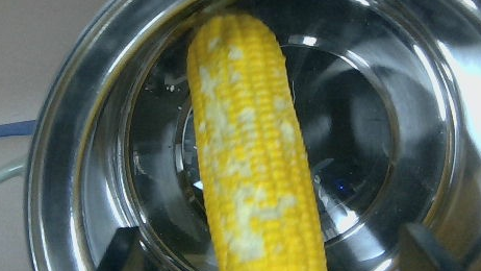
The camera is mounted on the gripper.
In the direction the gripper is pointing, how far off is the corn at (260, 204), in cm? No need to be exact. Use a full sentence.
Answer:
The fingertips would draw level with the corn at (260, 204) after a forward move of 5cm.
